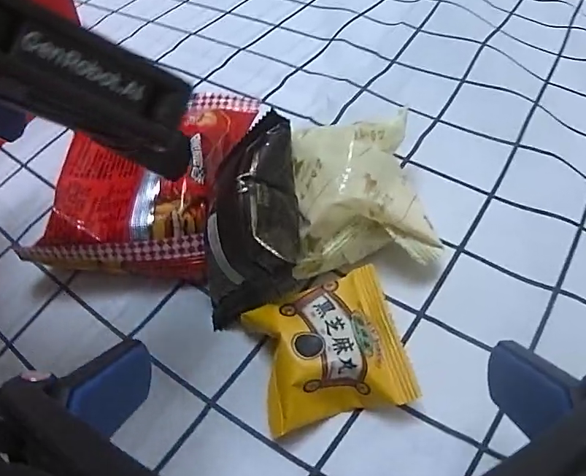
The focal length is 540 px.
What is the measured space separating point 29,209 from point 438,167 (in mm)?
218

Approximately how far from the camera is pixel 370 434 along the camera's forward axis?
0.185m

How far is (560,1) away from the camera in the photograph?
368mm

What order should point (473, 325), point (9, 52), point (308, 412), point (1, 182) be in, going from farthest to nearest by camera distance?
1. point (1, 182)
2. point (473, 325)
3. point (308, 412)
4. point (9, 52)

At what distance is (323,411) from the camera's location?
185 mm

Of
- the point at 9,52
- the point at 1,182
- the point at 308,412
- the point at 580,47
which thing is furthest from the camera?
the point at 580,47

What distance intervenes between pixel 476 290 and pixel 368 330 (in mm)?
57

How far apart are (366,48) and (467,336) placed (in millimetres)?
208

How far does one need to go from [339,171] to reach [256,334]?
0.072 meters

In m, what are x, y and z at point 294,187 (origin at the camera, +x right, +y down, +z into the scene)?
(0.000, -0.020, 0.211)

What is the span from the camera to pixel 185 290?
23.2 centimetres

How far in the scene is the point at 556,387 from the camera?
0.094 m

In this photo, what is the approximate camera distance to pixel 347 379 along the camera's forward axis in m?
0.181

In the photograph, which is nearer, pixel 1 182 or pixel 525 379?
pixel 525 379

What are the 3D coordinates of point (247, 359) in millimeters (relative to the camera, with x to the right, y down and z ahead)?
(-18, 48, 209)

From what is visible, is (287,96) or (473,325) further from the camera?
(287,96)

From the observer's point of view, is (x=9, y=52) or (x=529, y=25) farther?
(x=529, y=25)

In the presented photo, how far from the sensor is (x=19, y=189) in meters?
0.282

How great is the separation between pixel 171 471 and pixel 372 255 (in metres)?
0.123

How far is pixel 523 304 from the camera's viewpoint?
210mm

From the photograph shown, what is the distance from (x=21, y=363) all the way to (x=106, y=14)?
30.6 centimetres

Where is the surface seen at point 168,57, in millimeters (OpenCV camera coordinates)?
(-86, -122, 350)

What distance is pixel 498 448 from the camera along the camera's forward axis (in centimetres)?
17.5
